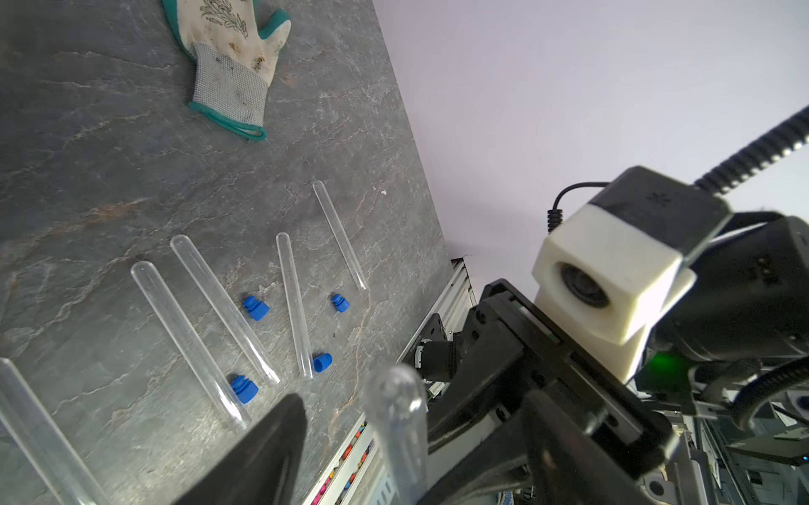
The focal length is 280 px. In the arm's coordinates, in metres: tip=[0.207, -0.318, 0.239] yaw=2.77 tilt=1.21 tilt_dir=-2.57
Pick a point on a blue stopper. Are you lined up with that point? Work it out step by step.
Blue stopper: at (257, 307)
Going straight down, the gripper lands at: (156, 392)
Offset right in the image ≈ 0.053 m
Offset up in the image ≈ 0.065 m
Image right, in the arm's axes = (cos(yaw), sin(yaw)) = (cos(2.77), sin(2.77)) = (-0.932, 0.363)
Image up, in the arm's axes = (-sin(yaw), cos(yaw)) = (-0.363, -0.932)
Move = offset right × image right + offset up × image up = 0.053 × (-0.932, 0.363) + 0.065 × (-0.363, -0.932) = (-0.073, -0.041) m
New position = tip + move = (0.207, -0.318) + (-0.073, -0.041) = (0.134, -0.359) m
Length of the move = √((-0.073)² + (-0.041)²) = 0.084 m
Lined up (within 0.02 m)? 0.084 ≥ 0.02, so no
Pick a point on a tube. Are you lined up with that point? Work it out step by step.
Tube: at (192, 260)
Going straight down, the gripper lands at: (156, 392)
Offset right in the image ≈ -0.003 m
Offset up in the image ≈ 0.093 m
Image right, in the arm's axes = (cos(yaw), sin(yaw)) = (cos(2.77), sin(2.77)) = (-0.932, 0.363)
Image up, in the arm's axes = (-sin(yaw), cos(yaw)) = (-0.363, -0.932)
Move = offset right × image right + offset up × image up = -0.003 × (-0.932, 0.363) + 0.093 × (-0.363, -0.932) = (-0.031, -0.088) m
New position = tip + move = (0.207, -0.318) + (-0.031, -0.088) = (0.176, -0.406) m
Length of the move = √((-0.031)² + (-0.088)²) = 0.093 m
Lined up (within 0.02 m)? 0.093 ≥ 0.02, so no
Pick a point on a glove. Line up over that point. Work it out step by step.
Glove: at (231, 49)
Going straight down, the gripper lands at: (156, 392)
Offset right in the image ≈ -0.027 m (as if seen from straight overhead; perspective puts the point's pixel right of the landing spot)
Offset up in the image ≈ 0.291 m
Image right, in the arm's axes = (cos(yaw), sin(yaw)) = (cos(2.77), sin(2.77)) = (-0.932, 0.363)
Image up, in the arm's axes = (-sin(yaw), cos(yaw)) = (-0.363, -0.932)
Move = offset right × image right + offset up × image up = -0.027 × (-0.932, 0.363) + 0.291 × (-0.363, -0.932) = (-0.080, -0.281) m
New position = tip + move = (0.207, -0.318) + (-0.080, -0.281) = (0.127, -0.599) m
Length of the move = √((-0.080)² + (-0.281)²) = 0.292 m
Lined up before the move (within 0.02 m)? 0.292 ≥ 0.02, so no
